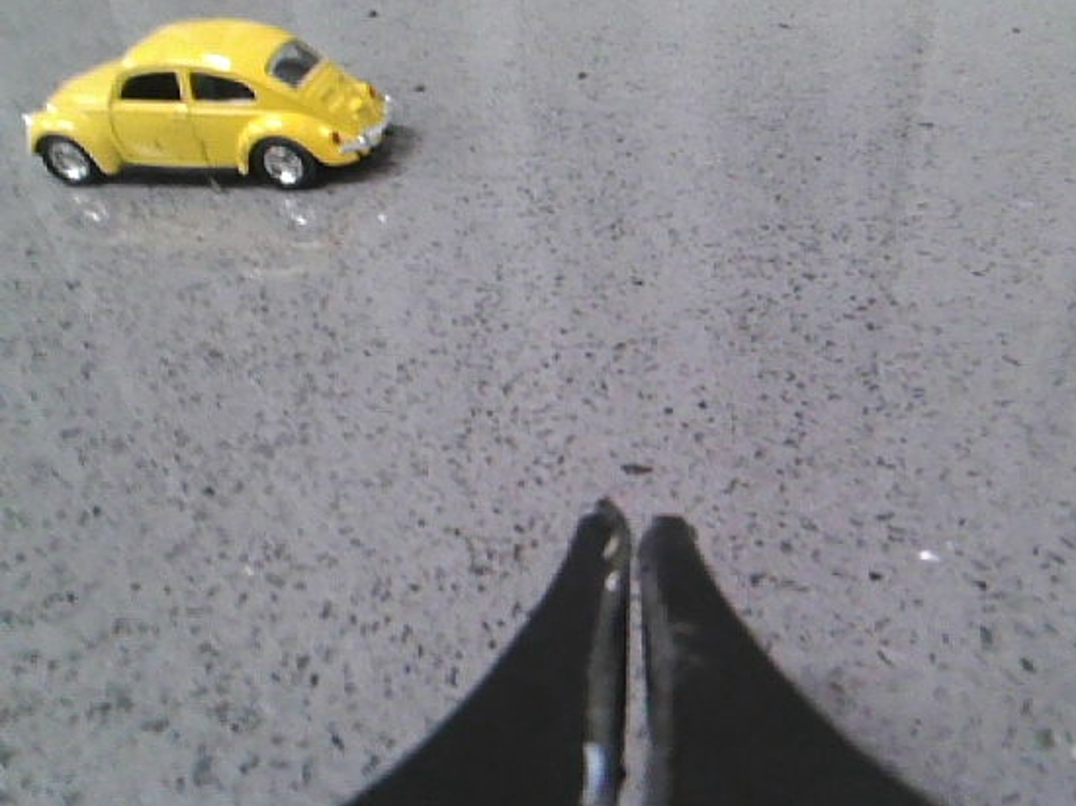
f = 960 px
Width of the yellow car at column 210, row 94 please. About 4.6 cm.
